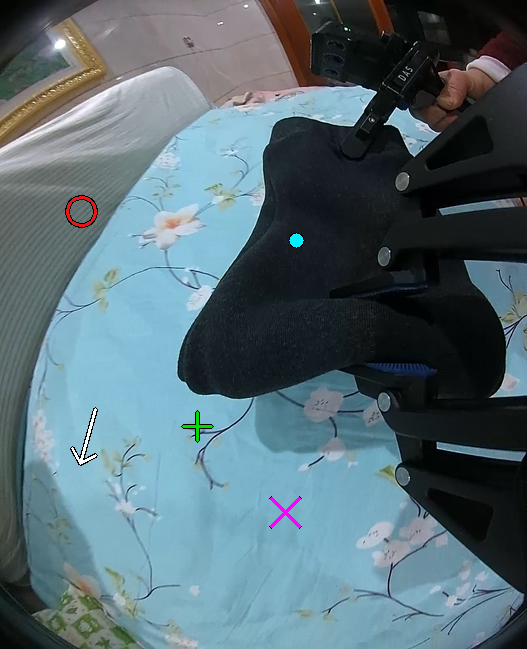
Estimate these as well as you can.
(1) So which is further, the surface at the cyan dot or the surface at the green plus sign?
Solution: I think the surface at the green plus sign.
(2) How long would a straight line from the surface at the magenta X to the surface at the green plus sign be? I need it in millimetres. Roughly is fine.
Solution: Close to 107 mm.
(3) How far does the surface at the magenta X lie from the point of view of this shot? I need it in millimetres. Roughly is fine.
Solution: Looks like 154 mm.
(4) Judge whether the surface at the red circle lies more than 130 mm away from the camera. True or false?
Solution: true
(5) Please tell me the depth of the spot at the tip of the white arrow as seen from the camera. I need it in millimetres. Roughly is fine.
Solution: 200 mm or so.
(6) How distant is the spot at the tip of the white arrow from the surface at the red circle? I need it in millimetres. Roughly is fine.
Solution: I get 413 mm.
